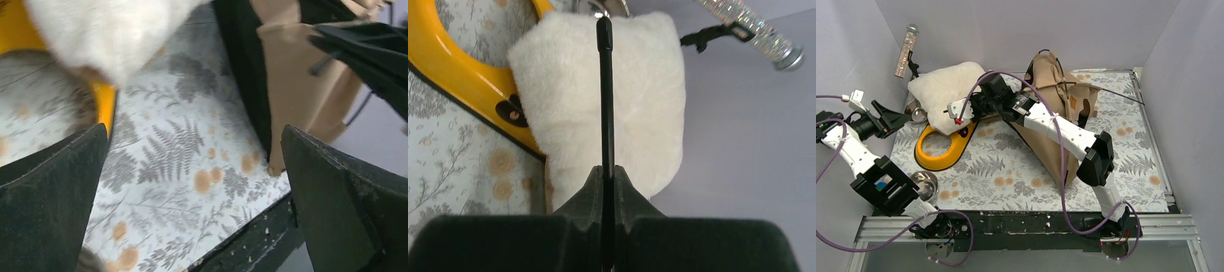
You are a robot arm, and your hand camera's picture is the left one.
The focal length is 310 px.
[request] Would lining up on the tent at pixel x=306, y=14 mean heading right?
[reply] yes
